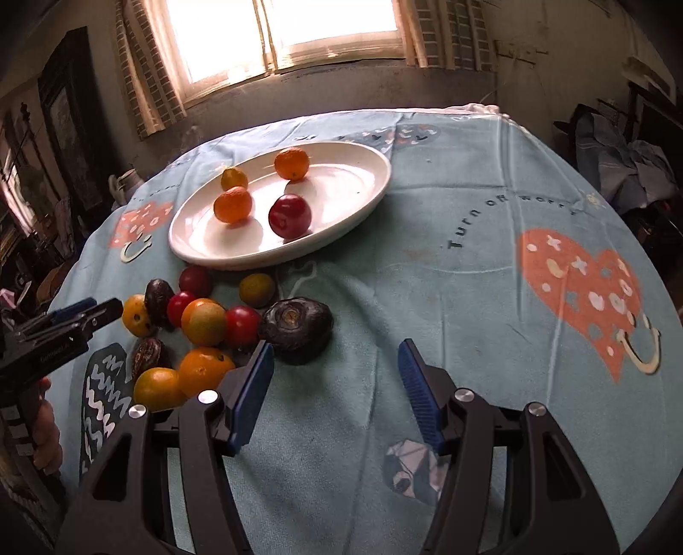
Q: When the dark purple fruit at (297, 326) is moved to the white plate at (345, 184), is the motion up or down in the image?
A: up
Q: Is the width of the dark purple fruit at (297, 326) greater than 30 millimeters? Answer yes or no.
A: yes
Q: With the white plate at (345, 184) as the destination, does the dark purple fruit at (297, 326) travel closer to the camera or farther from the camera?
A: farther
